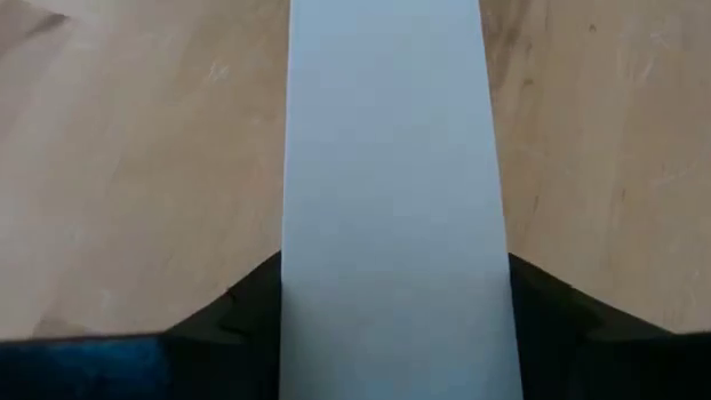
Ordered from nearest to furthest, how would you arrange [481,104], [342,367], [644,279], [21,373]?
[21,373] < [342,367] < [481,104] < [644,279]

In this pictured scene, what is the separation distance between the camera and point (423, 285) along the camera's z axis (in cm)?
8.1

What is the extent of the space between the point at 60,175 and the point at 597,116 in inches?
7.97

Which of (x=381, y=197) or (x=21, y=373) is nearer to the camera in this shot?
(x=21, y=373)

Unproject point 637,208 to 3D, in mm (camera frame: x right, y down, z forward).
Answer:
(107, 3, 139)

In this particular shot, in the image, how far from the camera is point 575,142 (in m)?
0.145

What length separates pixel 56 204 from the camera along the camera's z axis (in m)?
0.125

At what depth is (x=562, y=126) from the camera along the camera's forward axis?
0.479 feet

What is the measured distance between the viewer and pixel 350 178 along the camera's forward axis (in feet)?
0.290

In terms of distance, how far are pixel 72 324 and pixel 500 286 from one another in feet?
0.417

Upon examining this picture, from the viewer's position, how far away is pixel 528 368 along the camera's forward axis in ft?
0.237

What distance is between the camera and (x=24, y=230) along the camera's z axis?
12.2 cm

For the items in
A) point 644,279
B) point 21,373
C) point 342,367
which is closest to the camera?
point 21,373

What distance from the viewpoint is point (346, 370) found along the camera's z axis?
0.076 metres

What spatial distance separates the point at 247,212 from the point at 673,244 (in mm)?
157

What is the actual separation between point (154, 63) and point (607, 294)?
18.8 centimetres

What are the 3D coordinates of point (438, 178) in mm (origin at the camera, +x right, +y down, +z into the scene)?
(20, -5, 89)

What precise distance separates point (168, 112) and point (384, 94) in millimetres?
87

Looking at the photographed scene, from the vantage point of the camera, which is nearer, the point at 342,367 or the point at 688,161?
the point at 342,367

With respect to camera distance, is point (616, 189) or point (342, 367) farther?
point (616, 189)

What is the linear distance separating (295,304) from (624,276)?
0.402ft

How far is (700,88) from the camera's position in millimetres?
155

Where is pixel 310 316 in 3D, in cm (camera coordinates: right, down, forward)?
(-1.0, 2.5, 7.9)
